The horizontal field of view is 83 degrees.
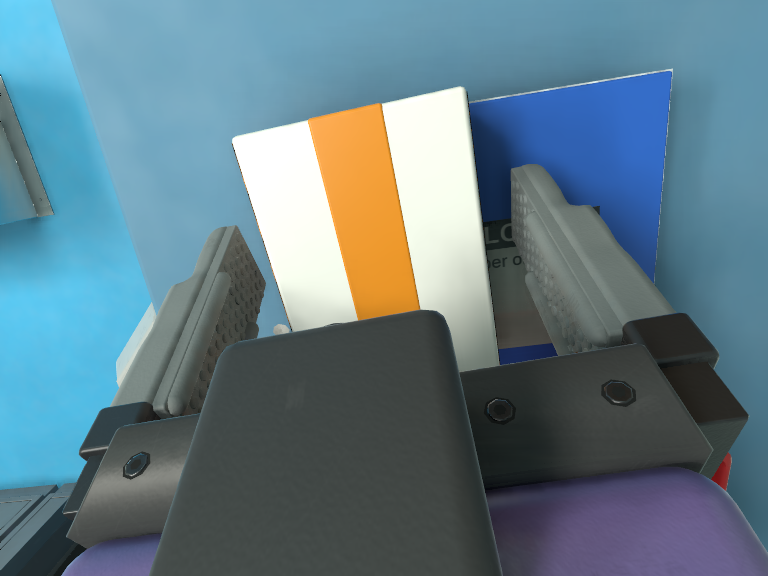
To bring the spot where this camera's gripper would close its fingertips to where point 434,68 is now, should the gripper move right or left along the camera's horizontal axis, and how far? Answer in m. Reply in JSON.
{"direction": "right", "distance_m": 0.023}

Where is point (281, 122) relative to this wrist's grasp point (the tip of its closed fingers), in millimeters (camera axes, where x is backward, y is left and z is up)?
(-33, 42, 51)

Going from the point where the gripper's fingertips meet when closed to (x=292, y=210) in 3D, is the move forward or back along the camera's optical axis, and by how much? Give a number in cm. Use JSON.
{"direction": "back", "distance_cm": 3.1}

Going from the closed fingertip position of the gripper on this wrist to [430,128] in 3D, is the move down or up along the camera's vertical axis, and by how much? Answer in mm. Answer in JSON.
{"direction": "up", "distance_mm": 22}

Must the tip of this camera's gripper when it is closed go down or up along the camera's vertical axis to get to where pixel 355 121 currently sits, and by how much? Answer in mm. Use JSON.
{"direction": "up", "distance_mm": 24}

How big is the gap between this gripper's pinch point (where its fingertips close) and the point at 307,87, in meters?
0.08

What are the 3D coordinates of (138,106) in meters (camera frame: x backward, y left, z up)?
(-0.190, 0.107, 0.079)

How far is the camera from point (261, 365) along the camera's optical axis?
55mm

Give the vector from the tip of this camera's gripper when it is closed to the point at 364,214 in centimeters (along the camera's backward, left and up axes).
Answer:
(3.1, 0.3, 0.0)

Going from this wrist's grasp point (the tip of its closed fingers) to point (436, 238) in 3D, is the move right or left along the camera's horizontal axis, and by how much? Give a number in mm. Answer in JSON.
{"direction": "right", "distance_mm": 18}

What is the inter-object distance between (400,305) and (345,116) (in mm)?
57

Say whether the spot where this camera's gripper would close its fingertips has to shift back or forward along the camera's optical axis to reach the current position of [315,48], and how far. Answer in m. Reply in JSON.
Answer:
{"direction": "forward", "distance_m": 0.024}

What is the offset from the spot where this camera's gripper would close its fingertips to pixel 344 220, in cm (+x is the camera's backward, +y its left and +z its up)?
(3.0, 0.9, -0.1)

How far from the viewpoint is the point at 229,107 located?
18.9 centimetres

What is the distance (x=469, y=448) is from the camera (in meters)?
0.04

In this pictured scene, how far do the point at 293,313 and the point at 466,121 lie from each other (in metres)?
0.08

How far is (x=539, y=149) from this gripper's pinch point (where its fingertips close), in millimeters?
69

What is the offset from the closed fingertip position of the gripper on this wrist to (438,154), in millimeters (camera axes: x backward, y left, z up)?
(38, -17, 16)

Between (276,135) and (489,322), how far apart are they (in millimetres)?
84

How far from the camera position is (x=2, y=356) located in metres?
1.22
